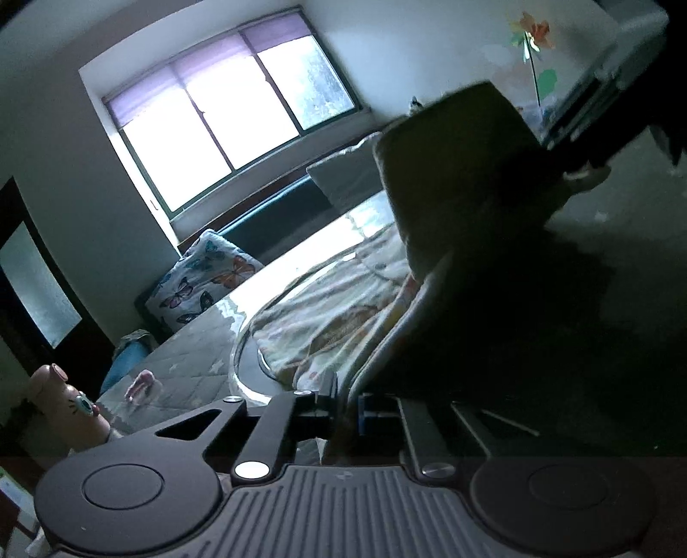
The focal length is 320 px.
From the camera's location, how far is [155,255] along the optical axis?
5.887 feet

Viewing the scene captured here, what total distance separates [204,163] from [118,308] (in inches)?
57.73

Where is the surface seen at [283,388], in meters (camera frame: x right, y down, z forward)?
(-0.057, 0.078, 0.277)

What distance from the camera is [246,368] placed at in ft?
1.116

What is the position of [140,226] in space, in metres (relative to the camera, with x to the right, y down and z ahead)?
(-1.336, -0.490, 1.711)

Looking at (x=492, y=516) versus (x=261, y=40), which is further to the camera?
(x=261, y=40)

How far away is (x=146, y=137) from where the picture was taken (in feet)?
6.967

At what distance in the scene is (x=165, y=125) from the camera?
85.26 inches

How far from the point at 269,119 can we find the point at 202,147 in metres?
0.672

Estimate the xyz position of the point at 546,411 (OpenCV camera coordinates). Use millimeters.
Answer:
(105, 58, 136)

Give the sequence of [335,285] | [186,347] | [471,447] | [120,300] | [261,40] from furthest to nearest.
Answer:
1. [261,40]
2. [120,300]
3. [186,347]
4. [335,285]
5. [471,447]

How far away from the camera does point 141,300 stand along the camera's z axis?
68.77 inches

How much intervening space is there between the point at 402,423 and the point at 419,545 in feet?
0.150

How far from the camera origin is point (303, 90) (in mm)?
2560

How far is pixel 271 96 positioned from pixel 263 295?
2.786 m

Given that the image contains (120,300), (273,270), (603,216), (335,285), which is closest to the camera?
(603,216)

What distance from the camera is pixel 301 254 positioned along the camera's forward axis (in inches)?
23.62

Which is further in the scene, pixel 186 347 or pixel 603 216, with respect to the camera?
pixel 186 347

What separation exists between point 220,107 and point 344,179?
5.047ft

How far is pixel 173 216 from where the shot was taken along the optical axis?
2.395 meters

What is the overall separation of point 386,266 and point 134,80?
3.100m

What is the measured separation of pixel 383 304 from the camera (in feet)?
0.973
